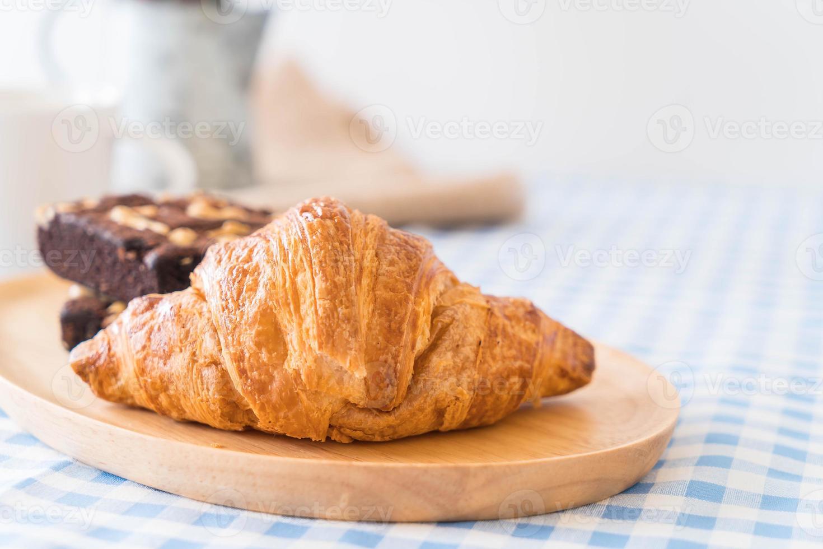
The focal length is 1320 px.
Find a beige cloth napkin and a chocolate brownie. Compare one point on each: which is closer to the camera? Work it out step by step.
Beige cloth napkin: pixel (353, 171), depth ≈ 71.1 cm
Chocolate brownie: pixel (138, 240), depth ≈ 42.3 cm
Compare the depths: 42.3 < 71.1
Closer to the camera: chocolate brownie
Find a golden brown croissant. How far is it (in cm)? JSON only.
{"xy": [330, 338], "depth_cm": 35.7}
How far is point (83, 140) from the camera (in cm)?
54.6
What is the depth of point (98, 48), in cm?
79.5
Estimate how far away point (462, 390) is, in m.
0.37
